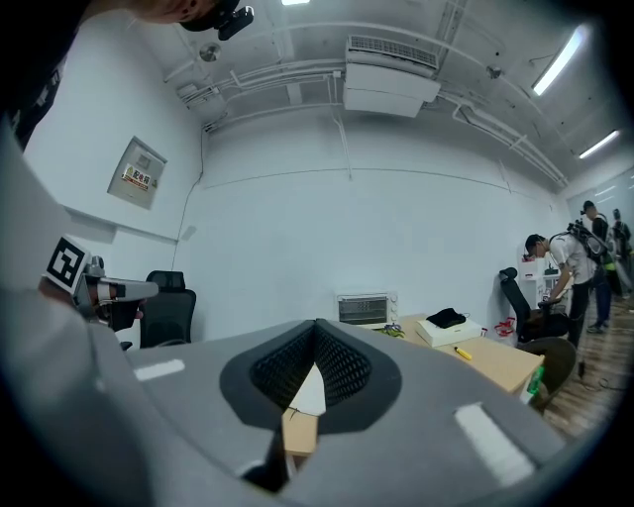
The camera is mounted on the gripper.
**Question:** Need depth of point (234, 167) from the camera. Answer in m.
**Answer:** The depth is 1.410 meters.

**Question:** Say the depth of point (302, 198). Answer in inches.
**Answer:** Around 50.8 inches.

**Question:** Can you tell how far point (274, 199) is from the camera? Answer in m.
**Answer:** It's roughly 1.309 meters from the lens.

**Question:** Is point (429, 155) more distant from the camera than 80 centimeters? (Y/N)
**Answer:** Y

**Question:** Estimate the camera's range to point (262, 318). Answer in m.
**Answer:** The camera is 1.157 meters from point (262, 318).

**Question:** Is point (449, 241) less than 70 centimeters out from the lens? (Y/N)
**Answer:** N

